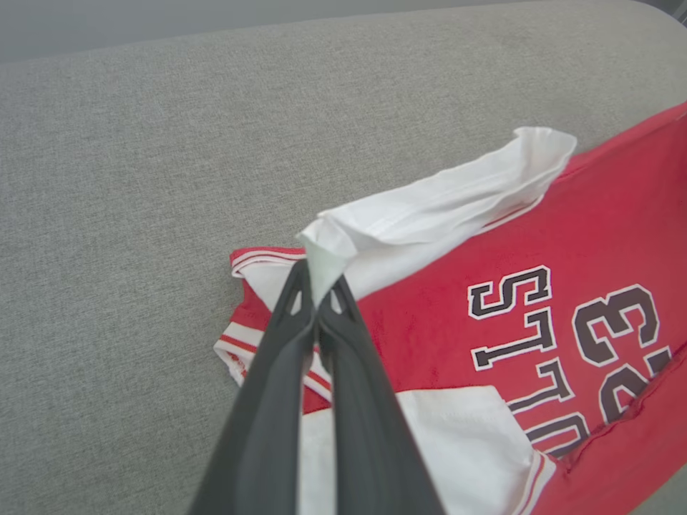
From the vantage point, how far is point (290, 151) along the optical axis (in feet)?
0.81

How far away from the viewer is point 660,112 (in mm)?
380

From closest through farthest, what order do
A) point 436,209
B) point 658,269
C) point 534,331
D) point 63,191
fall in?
point 436,209
point 63,191
point 534,331
point 658,269

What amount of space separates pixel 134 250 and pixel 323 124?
0.16m

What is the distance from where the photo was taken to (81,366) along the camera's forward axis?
6.79 inches

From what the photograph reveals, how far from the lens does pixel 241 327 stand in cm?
19.1

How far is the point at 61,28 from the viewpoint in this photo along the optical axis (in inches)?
15.93

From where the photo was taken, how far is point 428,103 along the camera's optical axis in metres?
0.30

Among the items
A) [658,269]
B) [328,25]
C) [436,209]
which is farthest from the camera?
[328,25]

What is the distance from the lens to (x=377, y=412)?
0.06 m

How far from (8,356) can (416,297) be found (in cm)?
23.7

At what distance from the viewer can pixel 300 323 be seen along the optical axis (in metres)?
0.08

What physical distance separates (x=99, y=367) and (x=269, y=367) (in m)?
0.16

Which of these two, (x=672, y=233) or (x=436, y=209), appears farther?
(x=672, y=233)

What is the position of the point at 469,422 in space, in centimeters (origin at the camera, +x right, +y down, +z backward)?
(7.0, 9.3, -20.7)

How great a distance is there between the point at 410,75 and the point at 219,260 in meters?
0.23

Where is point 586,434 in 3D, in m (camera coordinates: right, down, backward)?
(0.155, 0.114, -0.240)

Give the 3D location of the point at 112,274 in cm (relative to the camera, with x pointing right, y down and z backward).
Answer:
(-13.6, 1.0, -19.1)

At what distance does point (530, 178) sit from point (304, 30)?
26.8 cm

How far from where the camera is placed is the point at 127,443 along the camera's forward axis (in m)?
0.17

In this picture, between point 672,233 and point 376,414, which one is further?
point 672,233

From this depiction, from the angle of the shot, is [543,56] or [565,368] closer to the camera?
[565,368]

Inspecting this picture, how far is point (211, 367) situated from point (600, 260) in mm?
287
